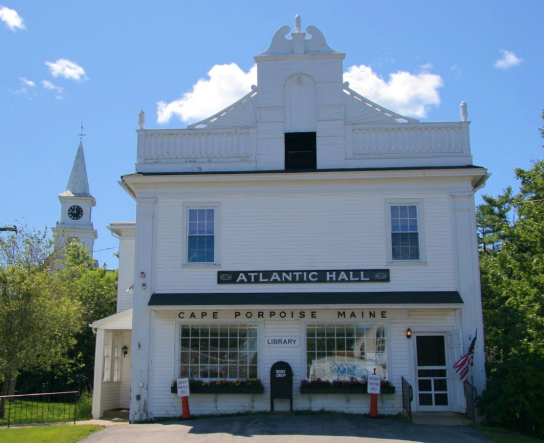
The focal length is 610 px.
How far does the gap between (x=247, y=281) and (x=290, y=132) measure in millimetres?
4636

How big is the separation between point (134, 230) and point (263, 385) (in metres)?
9.40

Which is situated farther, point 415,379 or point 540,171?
point 540,171

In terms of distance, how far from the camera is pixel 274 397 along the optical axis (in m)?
16.3

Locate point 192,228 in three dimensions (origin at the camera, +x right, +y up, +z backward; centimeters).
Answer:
(-231, -21, -1775)

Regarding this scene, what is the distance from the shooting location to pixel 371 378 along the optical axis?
1570 centimetres

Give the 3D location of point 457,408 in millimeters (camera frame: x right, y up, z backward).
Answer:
(4912, -4961, -16297)

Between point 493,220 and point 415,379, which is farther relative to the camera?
point 493,220

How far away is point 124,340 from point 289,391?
23.4ft

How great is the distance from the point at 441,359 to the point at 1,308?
13239 millimetres

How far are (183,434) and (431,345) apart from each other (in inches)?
282

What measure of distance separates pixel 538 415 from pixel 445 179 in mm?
6651

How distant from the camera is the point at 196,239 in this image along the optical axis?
17.7 m

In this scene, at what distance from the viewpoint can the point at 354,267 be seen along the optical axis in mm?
17141

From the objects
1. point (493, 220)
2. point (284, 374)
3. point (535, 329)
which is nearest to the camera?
point (284, 374)

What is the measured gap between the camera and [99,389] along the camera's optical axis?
60.5 feet

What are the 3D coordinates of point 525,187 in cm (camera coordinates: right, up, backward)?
(1041, 138, -2527)

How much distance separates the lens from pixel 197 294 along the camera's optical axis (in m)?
17.1

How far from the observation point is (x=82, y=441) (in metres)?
13.6

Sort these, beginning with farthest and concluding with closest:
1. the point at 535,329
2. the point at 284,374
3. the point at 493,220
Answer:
the point at 493,220 → the point at 535,329 → the point at 284,374

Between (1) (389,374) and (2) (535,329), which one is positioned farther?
(2) (535,329)

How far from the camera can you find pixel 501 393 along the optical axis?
14.8 metres

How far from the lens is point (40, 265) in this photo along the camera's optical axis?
24.1 meters
